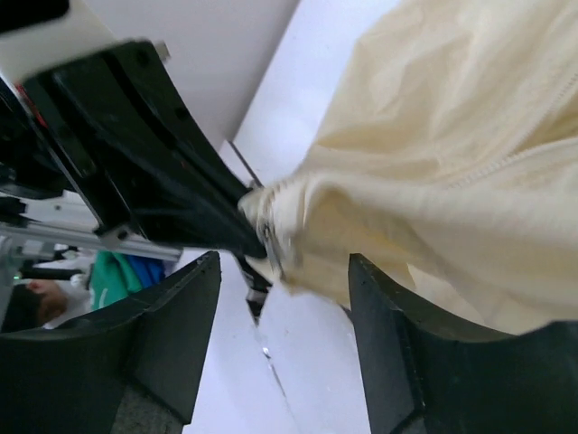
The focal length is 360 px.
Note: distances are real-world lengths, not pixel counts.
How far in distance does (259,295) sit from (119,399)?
486 mm

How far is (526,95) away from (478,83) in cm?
3.7

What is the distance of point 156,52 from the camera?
18.1cm

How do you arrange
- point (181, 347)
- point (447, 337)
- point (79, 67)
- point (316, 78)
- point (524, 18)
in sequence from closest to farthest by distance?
point (447, 337) < point (181, 347) < point (79, 67) < point (524, 18) < point (316, 78)

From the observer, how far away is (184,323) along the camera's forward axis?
0.10 metres

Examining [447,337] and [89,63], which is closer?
[447,337]

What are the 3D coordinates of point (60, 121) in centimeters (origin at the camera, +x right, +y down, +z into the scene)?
(-11.2, -4.4, 16.6)

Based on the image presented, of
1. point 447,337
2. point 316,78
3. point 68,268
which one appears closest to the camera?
point 447,337

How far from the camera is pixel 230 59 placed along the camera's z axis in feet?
2.31

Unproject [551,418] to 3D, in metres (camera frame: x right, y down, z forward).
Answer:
(0.026, 0.021, 0.036)

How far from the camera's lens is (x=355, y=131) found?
0.915 feet

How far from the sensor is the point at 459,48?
29.5 centimetres

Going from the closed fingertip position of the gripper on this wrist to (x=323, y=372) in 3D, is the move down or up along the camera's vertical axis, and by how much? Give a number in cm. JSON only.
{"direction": "down", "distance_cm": 16.0}

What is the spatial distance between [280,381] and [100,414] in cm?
43.5

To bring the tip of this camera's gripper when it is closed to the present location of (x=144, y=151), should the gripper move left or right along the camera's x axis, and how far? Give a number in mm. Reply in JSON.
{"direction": "left", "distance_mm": 66}

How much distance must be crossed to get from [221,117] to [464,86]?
1.880ft

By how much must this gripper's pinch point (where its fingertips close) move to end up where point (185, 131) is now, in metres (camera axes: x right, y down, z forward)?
(-0.051, -0.061, 0.032)

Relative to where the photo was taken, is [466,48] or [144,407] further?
[466,48]

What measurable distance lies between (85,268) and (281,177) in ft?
3.68

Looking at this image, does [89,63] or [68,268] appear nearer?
[89,63]

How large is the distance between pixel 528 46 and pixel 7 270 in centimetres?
104.0

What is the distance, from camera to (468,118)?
28.2cm

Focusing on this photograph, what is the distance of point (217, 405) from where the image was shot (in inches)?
22.55

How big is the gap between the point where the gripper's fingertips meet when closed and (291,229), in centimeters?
1.4

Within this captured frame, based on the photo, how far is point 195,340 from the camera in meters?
0.11

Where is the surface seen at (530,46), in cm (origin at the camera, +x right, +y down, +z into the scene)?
(18.4, -13.2, 27.7)

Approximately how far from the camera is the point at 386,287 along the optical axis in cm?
10.2
